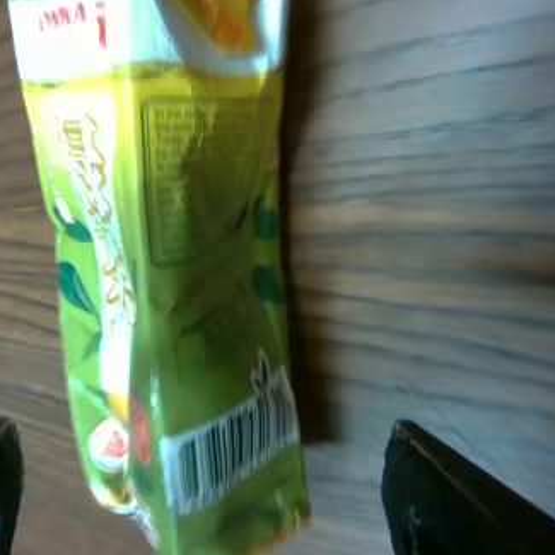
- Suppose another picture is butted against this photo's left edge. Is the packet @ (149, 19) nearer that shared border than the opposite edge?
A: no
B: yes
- B
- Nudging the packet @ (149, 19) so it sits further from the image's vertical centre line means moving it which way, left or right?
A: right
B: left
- B
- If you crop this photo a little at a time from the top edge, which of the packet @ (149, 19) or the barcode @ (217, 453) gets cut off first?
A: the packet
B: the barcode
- A
